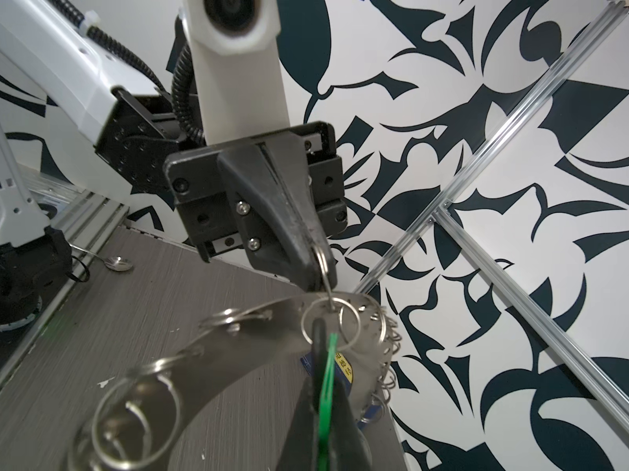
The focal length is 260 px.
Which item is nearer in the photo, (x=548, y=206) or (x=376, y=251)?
(x=548, y=206)

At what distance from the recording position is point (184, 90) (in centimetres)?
16.8

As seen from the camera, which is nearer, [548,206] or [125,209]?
[548,206]

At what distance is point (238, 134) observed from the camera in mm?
159

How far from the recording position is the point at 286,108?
159 mm

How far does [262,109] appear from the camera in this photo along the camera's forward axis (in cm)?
15.3

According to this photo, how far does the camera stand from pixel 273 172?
12.5 centimetres

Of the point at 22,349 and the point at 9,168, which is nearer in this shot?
the point at 9,168

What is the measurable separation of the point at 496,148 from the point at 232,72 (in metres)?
0.778

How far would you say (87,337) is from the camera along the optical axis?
428mm

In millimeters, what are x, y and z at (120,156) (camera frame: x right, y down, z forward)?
(-167, -64, 234)

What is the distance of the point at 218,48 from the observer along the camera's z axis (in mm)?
110

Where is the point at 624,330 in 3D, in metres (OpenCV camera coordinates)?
(0.493, 0.141, 0.403)

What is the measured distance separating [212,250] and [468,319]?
2.112ft

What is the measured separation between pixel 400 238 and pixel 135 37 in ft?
2.575

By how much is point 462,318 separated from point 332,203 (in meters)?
0.606

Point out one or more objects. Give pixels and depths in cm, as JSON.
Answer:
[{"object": "keys", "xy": [326, 383], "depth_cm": 7.9}]

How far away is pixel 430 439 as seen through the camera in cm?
59.1
